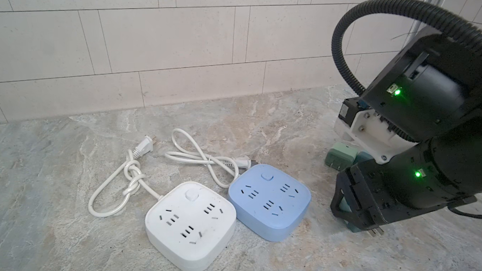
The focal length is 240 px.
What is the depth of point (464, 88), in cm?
16.7
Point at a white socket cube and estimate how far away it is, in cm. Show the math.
Location: (190, 225)
Endpoints: (163, 255), (218, 193)
Apparent size = √((218 − 163)² + (255 − 193)²) = 83 px
Actual size ≈ 10.1 cm
Depth = focal length × actual size / apparent size = 240 × 10.1 / 83 = 29.2 cm
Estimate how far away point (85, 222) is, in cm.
32.7
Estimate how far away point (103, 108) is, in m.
0.59
